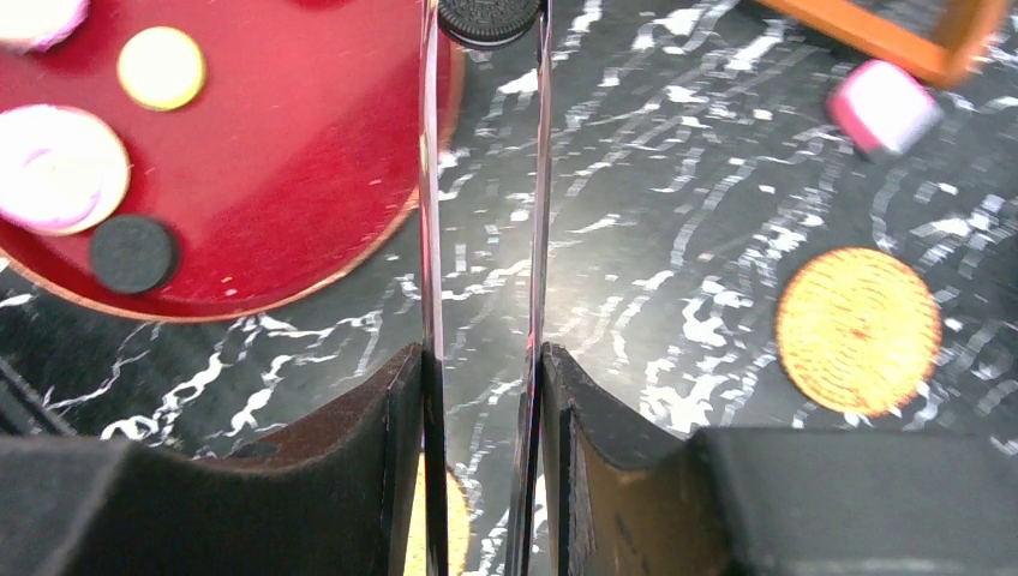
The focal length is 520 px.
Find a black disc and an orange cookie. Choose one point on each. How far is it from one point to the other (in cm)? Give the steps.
Black disc: pixel (132, 249), depth ≈ 29.3 cm
Orange cookie: pixel (857, 309), depth ≈ 33.2 cm
Gap across the image ≈ 43.9 cm
Depth gap = 33.2 − 29.3 = 3.9 cm
Distance = √(gap across the image² + depth gap²) = √(43.9² + 3.9²) = 44.1 cm
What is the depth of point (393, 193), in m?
0.314
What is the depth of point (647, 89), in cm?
33.1
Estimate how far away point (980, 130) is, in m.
0.345
